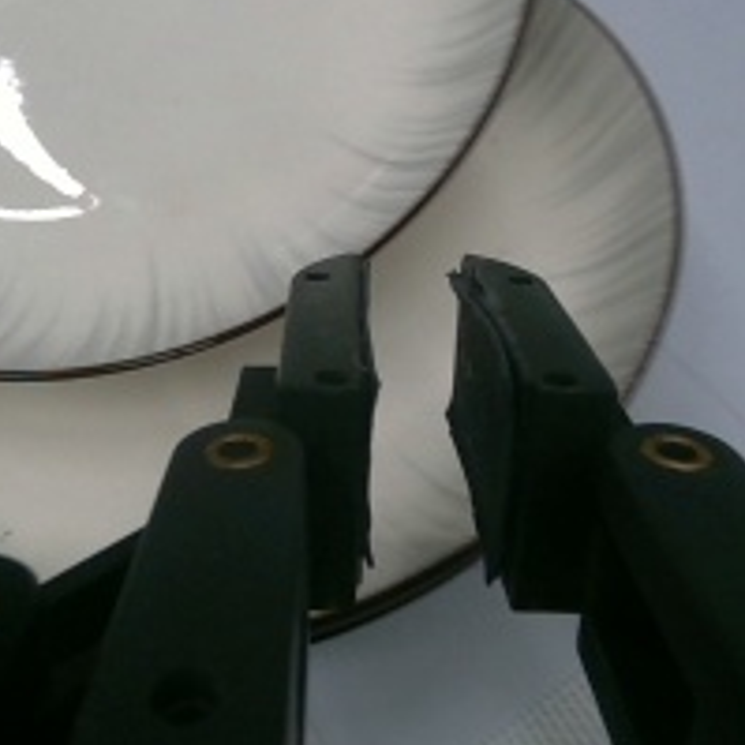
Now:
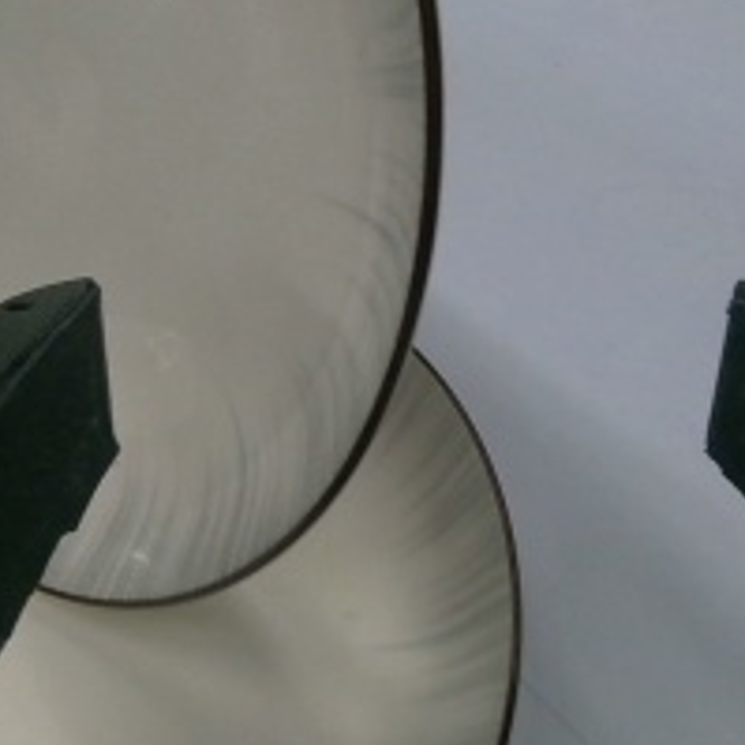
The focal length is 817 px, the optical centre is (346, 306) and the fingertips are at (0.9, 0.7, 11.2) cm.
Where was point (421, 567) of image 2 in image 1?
[570, 215]
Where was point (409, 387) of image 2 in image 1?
[559, 36]
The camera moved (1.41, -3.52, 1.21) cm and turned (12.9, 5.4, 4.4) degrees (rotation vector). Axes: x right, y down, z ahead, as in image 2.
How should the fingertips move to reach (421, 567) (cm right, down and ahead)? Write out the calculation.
In image 1: (570, 215)
Lens distortion: small
Corrected for the turn = (570, 215) rotated by (-12.9, -5.4, -4.4) degrees = (488, 386)
Shift in y = 386 - 567 = -181 px
Pixels from centre = 386 - 306 = 80 px
Depth = (focal length * move down - pixels from centre * move ahead) / shift = (817 * (-3.52) - 80 * 1.21) / (-181) = (-2875.84 - 96.8) / (-181) = -2972.64 / (-181) = 16.4 cm
Right of the camera = (x - centre x) * depth / focal length = (421 - 346) * 16.4 / 817 = 1.5 cm
Down from the camera = (y - centre y) * depth / focal length = (567 - 306) * 16.4 / 817 = 5.2 cm
Offset = (right, down, depth) - fingertips = (1.5, 5.2, 16.4) - (0.9, 0.7, 11.2) = (0.6, 4.5, 5.2) cm
Between the fingers? no
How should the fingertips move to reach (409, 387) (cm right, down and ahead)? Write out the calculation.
In image 1: (559, 36)
Lens distortion: small
Corrected for the turn = (559, 36) rotated by (-12.9, -5.4, -4.4) degrees = (457, 220)
Shift in y = 220 - 387 = -167 px
Pixels from centre = 220 - 306 = -86 px
Depth = (focal length * move down - pixels from centre * move ahead) / shift = (817 * (-3.52) - (-86) * 1.21) / (-167) = (-2875.84 - (-104.06)) / (-167) = -2771.78 / (-167) = 16.6 cm
Right of the camera = (x - centre x) * depth / focal length = (409 - 346) * 16.6 / 817 = 1.3 cm
Down from the camera = (y - centre y) * depth / focal length = (387 - 306) * 16.6 / 817 = 1.6 cm
Offset = (right, down, depth) - fingertips = (1.3, 1.6, 16.6) - (0.9, 0.7, 11.2) = (0.4, 0.9, 5.4) cm
Between the fingers? no
